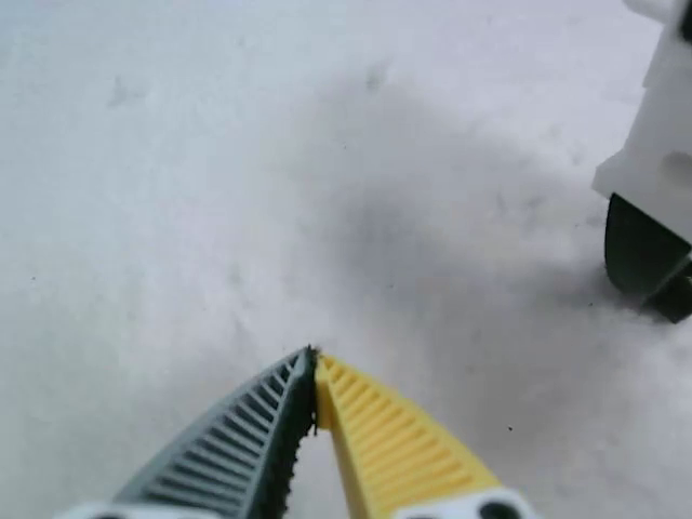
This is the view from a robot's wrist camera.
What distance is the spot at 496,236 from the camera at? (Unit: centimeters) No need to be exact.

Roughly 20 centimetres.

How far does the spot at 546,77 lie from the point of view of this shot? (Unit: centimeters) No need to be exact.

Its depth is about 25 centimetres.

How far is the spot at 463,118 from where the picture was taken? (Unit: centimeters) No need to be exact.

Somewhere near 24 centimetres.

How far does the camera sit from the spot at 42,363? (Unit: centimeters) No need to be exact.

Its depth is about 20 centimetres.

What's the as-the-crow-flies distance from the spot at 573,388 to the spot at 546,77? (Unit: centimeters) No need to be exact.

The distance is about 16 centimetres.

